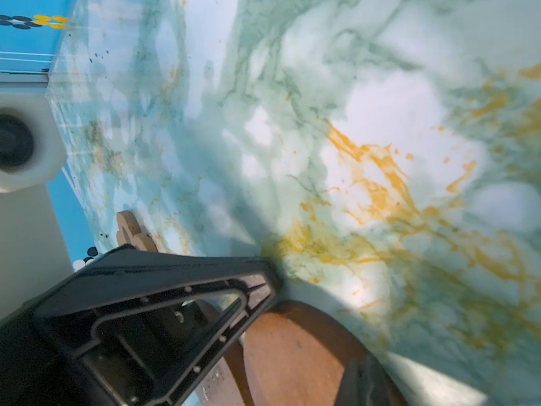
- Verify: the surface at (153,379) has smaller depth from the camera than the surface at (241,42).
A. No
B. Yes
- A
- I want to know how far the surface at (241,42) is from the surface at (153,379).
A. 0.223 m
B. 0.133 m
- B
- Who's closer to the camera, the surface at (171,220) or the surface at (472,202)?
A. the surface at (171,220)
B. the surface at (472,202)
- B
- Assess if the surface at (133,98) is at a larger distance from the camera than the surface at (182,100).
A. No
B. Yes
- B
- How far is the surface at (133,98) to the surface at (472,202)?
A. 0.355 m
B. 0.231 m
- B
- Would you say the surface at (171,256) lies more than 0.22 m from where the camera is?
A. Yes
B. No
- B
